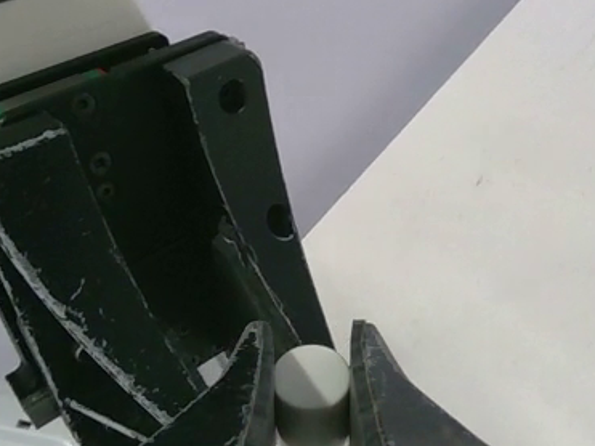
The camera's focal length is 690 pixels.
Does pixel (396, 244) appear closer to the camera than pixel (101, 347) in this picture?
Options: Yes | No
No
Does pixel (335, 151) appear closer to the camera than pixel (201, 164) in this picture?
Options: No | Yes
No
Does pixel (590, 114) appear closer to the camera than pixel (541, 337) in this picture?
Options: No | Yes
No
